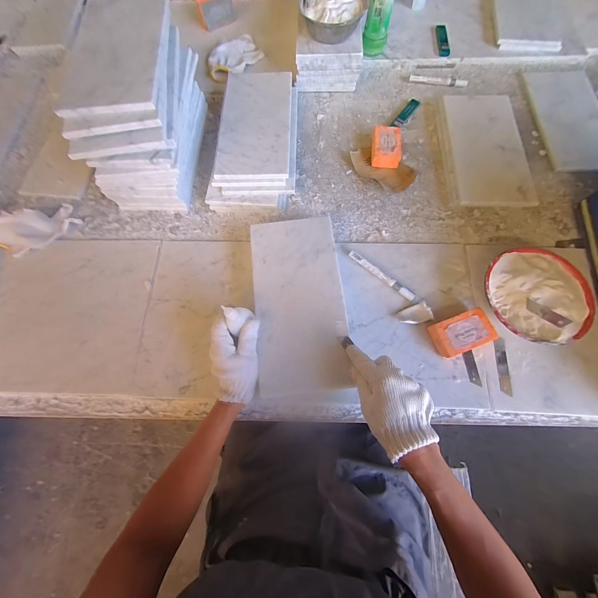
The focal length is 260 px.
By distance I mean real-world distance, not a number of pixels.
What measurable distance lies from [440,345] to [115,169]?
2.159ft

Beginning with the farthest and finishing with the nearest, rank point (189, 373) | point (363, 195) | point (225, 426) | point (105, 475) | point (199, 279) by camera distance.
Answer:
point (105, 475) > point (363, 195) > point (199, 279) > point (189, 373) > point (225, 426)

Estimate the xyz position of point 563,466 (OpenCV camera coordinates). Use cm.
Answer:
(106.6, 67.6, 104.2)

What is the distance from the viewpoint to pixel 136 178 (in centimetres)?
49.1

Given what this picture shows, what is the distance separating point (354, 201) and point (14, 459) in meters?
1.779

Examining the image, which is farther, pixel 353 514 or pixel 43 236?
pixel 43 236

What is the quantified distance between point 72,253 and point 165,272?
0.708ft

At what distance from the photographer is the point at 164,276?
0.519 meters

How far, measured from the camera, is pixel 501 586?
253 millimetres

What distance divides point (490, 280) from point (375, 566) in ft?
1.473

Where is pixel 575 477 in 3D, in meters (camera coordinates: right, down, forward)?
(1.108, 0.714, 1.038)

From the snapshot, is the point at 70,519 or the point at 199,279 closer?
the point at 199,279

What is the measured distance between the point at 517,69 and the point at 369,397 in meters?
0.948

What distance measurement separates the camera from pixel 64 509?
45.39 inches

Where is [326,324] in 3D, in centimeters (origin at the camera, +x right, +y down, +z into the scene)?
(4.5, 4.2, 42.3)

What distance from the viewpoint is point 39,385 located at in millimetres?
475

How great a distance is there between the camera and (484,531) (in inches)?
10.81

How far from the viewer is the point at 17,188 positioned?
1.991 ft

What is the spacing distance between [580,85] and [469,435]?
1356 mm

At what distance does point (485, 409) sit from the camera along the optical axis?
0.439 metres

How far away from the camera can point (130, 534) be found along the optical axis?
0.957 feet

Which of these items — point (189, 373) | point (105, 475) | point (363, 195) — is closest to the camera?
point (189, 373)

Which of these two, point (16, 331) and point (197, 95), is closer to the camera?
point (16, 331)
